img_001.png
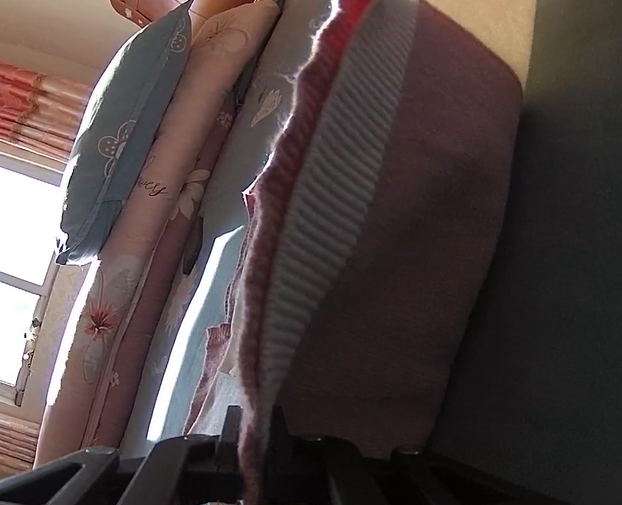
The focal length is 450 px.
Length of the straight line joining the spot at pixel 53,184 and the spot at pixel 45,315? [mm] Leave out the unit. 781
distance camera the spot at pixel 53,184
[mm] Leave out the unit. 2321
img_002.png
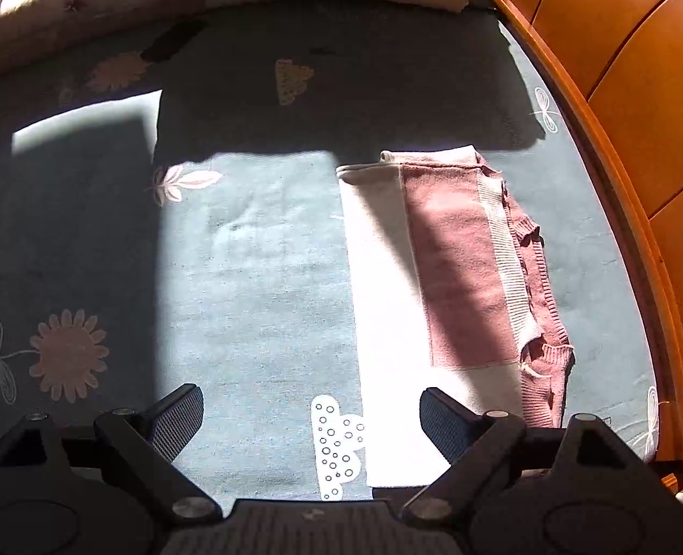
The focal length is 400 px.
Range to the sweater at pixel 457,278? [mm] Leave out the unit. 514
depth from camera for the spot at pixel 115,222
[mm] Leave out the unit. 554
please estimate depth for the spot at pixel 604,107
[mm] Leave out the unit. 571
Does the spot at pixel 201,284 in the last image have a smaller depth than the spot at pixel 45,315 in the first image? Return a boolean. true
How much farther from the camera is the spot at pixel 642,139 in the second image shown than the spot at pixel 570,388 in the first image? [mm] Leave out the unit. 351
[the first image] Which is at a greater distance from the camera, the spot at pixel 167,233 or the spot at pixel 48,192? spot at pixel 48,192
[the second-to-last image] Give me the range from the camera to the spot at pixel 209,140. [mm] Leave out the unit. 1031
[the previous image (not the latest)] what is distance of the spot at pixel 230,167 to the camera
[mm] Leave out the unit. 857
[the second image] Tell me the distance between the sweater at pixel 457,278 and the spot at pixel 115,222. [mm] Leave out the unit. 511
